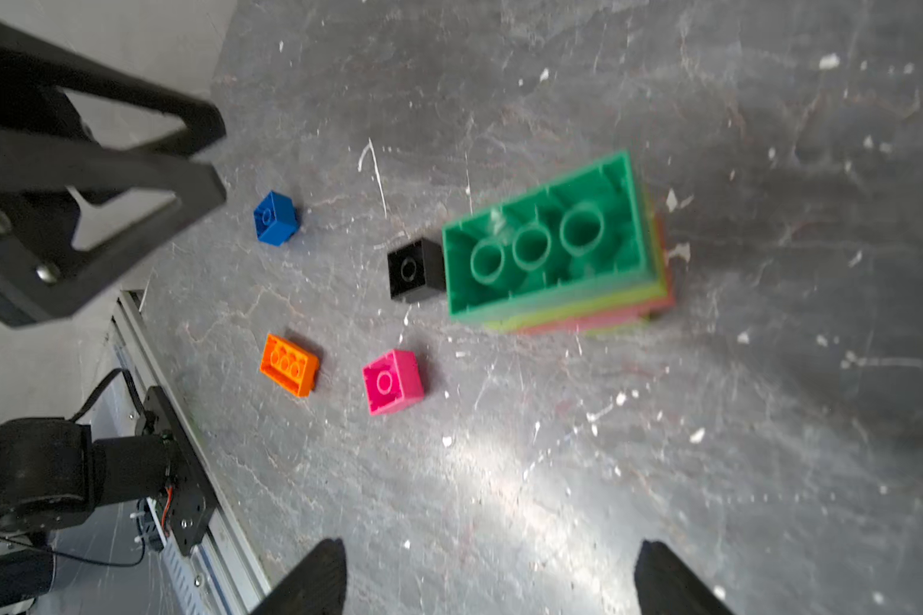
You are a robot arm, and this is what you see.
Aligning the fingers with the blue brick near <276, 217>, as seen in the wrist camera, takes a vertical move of 0.016 metres up.
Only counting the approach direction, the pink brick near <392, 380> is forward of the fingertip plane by 0.151 metres.
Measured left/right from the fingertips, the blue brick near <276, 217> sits 0.193 metres left.
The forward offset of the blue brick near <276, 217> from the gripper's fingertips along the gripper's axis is 0.283 metres.
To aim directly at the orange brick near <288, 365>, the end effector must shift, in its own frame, down.
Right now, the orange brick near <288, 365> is 0.294 metres from the gripper tips.
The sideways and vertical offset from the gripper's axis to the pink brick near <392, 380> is 0.069 metres left and 0.052 metres down.
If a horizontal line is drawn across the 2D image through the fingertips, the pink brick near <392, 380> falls above it.
